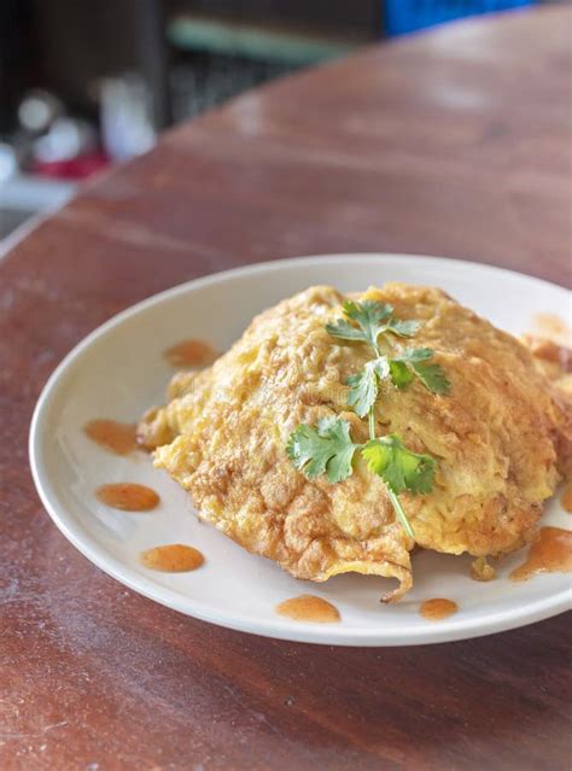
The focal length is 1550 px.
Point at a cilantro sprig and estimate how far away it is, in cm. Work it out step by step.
Position in the image: (363, 397)
Edges: (385, 303), (407, 532)
Span in pixels = √((407 - 385)² + (532 - 303)²) = 230 px
True span ≈ 8.5 cm
Depth = focal length · true span / span in pixels = 1550 · 8.5 / 230 = 57.3 cm
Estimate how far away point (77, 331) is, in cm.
77.3
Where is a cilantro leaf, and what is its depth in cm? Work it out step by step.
Position in the image: (369, 322)
Edges: (326, 325), (418, 323)
Span in pixels = √((418 - 326)² + (325 - 323)²) = 92 px
True span ≈ 3.6 cm
Depth = focal length · true span / span in pixels = 1550 · 3.6 / 92 = 60.7 cm
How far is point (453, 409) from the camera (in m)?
0.583
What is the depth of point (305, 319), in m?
0.630
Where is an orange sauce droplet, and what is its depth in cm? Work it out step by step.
Position in the image: (173, 559)
Edges: (141, 559), (204, 559)
Span in pixels = 204 - 141 = 63 px
True span ≈ 2.4 cm
Depth = focal length · true span / span in pixels = 1550 · 2.4 / 63 = 59.0 cm
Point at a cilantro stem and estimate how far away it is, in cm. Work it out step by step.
Position in the image: (400, 512)
Edges: (386, 485), (414, 539)
Span in pixels = √((414 - 386)² + (539 - 485)²) = 61 px
True span ≈ 2.2 cm
Depth = focal length · true span / span in pixels = 1550 · 2.2 / 61 = 55.9 cm
